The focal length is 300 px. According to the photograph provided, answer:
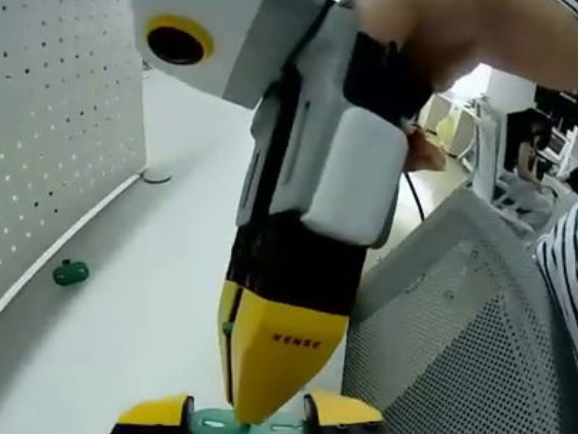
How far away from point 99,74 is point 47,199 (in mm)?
175

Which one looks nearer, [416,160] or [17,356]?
[416,160]

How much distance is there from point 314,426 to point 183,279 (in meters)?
0.266

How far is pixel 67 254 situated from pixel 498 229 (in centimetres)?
47.0

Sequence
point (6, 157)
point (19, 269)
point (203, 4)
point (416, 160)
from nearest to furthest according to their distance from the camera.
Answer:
point (203, 4) < point (416, 160) < point (6, 157) < point (19, 269)

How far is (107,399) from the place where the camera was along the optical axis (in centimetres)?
18.2

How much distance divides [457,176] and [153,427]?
136.91 inches

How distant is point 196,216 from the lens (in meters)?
0.408

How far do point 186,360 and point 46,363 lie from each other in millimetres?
140

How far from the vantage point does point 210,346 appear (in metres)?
0.250

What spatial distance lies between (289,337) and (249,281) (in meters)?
0.019

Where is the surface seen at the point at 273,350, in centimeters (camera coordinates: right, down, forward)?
(-0.3, 3.3, 7.1)

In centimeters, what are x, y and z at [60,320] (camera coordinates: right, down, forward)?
(-22.9, 10.0, 22.7)

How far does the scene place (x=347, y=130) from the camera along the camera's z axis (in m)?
0.066

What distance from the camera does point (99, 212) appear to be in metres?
0.380

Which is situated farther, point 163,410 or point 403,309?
point 403,309

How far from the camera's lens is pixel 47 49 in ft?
0.685

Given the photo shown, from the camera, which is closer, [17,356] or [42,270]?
[17,356]

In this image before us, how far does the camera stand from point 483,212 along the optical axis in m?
0.241

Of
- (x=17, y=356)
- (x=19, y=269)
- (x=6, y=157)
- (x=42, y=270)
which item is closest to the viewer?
(x=17, y=356)

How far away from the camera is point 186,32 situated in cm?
8.6

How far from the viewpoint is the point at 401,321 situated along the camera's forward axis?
0.916 ft

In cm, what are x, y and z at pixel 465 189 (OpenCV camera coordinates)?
(17.8, -3.2, 26.5)
